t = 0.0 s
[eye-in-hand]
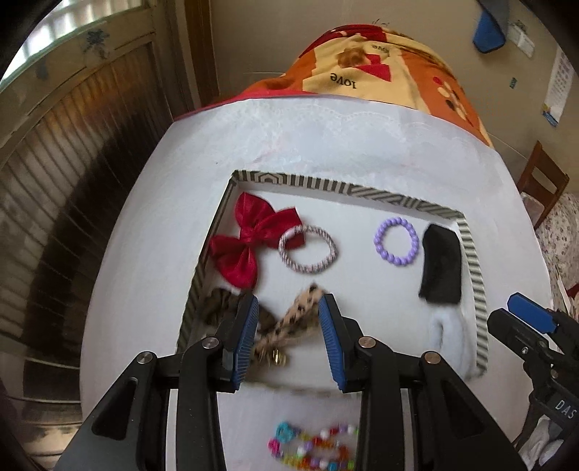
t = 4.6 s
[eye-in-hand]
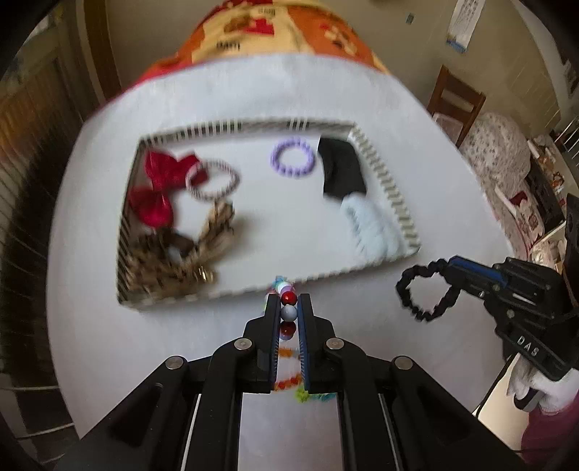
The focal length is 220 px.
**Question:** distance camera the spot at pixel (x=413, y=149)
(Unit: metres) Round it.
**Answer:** around 0.38 m

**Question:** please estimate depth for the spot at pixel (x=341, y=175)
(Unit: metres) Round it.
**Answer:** around 0.26 m

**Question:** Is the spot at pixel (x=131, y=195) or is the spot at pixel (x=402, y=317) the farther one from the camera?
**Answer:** the spot at pixel (x=402, y=317)

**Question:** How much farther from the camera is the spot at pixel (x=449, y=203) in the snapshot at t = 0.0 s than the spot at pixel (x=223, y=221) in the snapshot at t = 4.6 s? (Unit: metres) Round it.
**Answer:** 0.10 m

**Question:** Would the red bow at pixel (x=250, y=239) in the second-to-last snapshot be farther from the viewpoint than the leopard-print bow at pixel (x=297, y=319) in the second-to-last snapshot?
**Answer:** yes

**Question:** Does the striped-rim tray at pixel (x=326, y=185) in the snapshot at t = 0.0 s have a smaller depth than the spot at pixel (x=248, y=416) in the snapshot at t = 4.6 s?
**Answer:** no

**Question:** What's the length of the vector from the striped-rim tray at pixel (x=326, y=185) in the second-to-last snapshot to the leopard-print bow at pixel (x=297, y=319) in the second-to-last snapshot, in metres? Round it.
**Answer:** around 0.16 m

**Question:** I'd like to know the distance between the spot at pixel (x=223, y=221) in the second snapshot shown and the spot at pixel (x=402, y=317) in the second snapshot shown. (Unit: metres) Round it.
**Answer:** around 0.23 m

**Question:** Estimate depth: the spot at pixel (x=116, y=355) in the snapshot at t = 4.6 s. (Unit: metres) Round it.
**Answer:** around 0.16 m

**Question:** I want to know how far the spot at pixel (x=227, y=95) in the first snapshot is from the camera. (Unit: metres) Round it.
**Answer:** around 0.63 m

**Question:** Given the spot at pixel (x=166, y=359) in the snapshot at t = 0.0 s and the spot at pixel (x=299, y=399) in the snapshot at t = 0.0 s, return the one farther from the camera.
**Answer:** the spot at pixel (x=299, y=399) in the snapshot at t = 0.0 s

